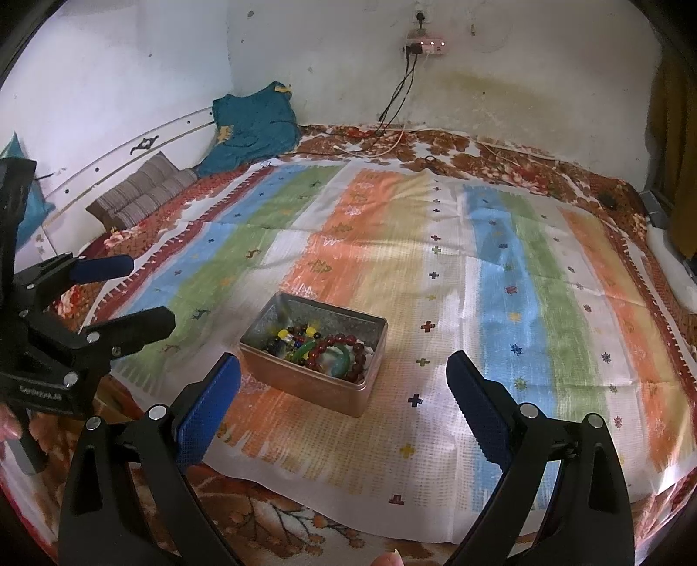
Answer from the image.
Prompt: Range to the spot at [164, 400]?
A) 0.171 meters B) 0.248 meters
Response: B

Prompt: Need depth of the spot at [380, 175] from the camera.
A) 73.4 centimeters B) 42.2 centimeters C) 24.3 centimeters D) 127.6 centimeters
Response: A

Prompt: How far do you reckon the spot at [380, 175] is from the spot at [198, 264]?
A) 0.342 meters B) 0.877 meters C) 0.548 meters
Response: C

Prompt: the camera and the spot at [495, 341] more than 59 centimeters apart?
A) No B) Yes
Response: A

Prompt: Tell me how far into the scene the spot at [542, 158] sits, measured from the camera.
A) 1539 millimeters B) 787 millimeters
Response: B

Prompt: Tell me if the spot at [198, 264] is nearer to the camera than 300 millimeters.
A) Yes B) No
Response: B

